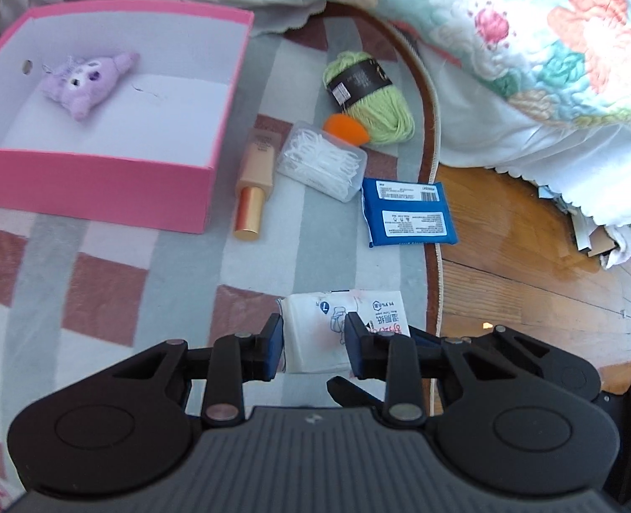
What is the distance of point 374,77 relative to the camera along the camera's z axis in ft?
0.974

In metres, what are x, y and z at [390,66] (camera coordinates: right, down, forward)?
(0.094, -0.234, 0.329)

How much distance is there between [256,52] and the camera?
324 mm

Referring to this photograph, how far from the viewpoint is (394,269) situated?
0.326 m

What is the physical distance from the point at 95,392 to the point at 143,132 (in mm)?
287

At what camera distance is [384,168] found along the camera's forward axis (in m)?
0.366

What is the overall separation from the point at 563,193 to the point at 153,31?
0.692 meters

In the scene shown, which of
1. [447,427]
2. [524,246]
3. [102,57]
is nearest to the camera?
[447,427]

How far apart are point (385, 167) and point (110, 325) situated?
33.8 cm

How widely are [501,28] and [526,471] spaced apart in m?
0.344

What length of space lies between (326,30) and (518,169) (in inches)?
15.77

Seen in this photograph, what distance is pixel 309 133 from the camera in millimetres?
304

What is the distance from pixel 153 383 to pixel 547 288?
60.6 centimetres

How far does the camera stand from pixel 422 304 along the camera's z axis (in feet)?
1.070

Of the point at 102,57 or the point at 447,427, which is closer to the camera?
the point at 447,427

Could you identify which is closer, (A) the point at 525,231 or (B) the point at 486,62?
(B) the point at 486,62

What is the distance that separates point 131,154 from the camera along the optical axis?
0.831 ft

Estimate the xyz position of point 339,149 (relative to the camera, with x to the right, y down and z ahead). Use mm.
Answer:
(25, -110, 310)

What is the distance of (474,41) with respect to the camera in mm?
224

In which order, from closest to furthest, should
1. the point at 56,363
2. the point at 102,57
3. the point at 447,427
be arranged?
the point at 447,427 < the point at 56,363 < the point at 102,57

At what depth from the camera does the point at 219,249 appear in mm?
263

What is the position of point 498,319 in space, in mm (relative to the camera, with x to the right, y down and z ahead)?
(253, 89, 375)
